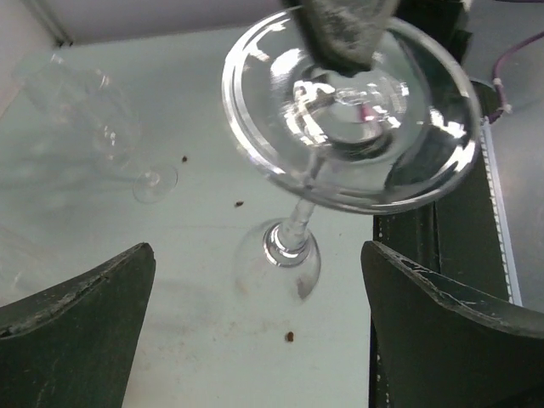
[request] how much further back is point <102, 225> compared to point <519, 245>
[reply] about 12.5cm
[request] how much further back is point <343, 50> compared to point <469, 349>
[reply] about 3.4cm
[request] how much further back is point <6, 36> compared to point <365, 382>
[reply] about 39.0cm
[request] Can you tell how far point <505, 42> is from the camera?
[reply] about 53.5cm
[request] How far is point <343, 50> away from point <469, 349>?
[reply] about 7.7cm
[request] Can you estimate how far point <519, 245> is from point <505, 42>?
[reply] about 33.0cm
